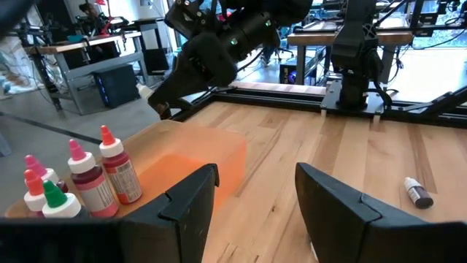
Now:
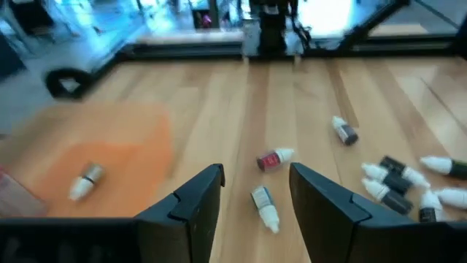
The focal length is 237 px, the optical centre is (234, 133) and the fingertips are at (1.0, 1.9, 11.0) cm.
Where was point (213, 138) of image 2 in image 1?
[280, 173]
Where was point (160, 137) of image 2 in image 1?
[235, 162]
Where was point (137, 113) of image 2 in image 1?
[222, 138]
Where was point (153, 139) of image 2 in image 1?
[229, 163]
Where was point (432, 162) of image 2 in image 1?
out of view
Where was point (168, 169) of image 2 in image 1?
[236, 190]
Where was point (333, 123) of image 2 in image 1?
[406, 183]
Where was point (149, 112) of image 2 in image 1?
[231, 142]
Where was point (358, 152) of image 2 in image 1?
[431, 216]
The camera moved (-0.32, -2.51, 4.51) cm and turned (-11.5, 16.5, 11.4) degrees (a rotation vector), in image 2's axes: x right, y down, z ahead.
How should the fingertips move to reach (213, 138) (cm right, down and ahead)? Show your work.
In image 1: (280, 173)
Lens distortion: small
Without the rotation = (280, 173) rotated by (11.5, -16.5, -11.4) degrees = (213, 122)
Shift in y = 122 − 138 = -16 px
Pixels from centre = 122 − 133 = -11 px
Depth = (focal length × move down − pixels from centre × move ahead) / shift = (237 × (-2.51) − (-11) × 4.51) / (-16) = (-594.87 − (-49.61)) / (-16) = -545.26 / (-16) = 34.1 cm
Right of the camera = (x − centre x) × depth / focal length = (213 − 234) × 34.1 / 237 = -3.0 cm
Down from the camera = (y − centre y) × depth / focal length = (138 − 133) × 34.1 / 237 = 0.7 cm
From the fingertips = (right, down, depth) − fingertips = (-3.0, 0.7, 34.1) − (1.0, 1.9, 11.0) = (-4.0, -1.2, 23.1) cm
Between the fingers? no
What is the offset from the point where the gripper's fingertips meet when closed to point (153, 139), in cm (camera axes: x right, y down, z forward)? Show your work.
In image 1: (229, 163)
Lens distortion: small
Without the rotation = (229, 163) rotated by (11.5, -16.5, -11.4) degrees = (160, 123)
Shift in y = 123 − 139 = -16 px
Pixels from centre = 123 − 133 = -10 px
Depth = (focal length × move down − pixels from centre × move ahead) / shift = (237 × (-2.51) − (-10) × 4.51) / (-16) = (-594.87 − (-45.1)) / (-16) = -549.77 / (-16) = 34.4 cm
Right of the camera ≈ -11.9 cm
Down from the camera ≈ 0.8 cm
From the fingertips = (right, down, depth) − fingertips = (-11.9, 0.8, 34.4) − (1.0, 1.9, 11.0) = (-12.9, -1.1, 23.4) cm
Between the fingers? no
